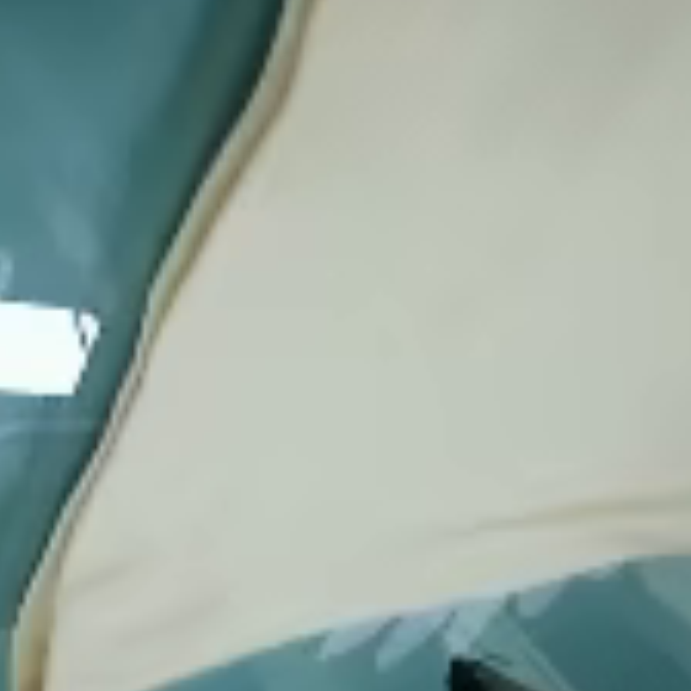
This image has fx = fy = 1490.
[INFO] camera-to-spot at pixel (397, 379) distance (cm): 25
[INFO] viewer distance to the spot at pixel (64, 508) (cm): 22
[INFO] camera depth of the spot at pixel (620, 175) (cm): 25
[INFO] camera-to-spot at pixel (21, 293) distance (cm): 19
[INFO] the spot at pixel (194, 527) z-depth (cm): 24
[INFO] d(the spot at pixel (397, 379), the spot at pixel (546, 280)) (cm): 3
[INFO] the spot at pixel (546, 280) observed depth (cm): 25
[INFO] camera-to-spot at pixel (564, 163) distance (cm): 24
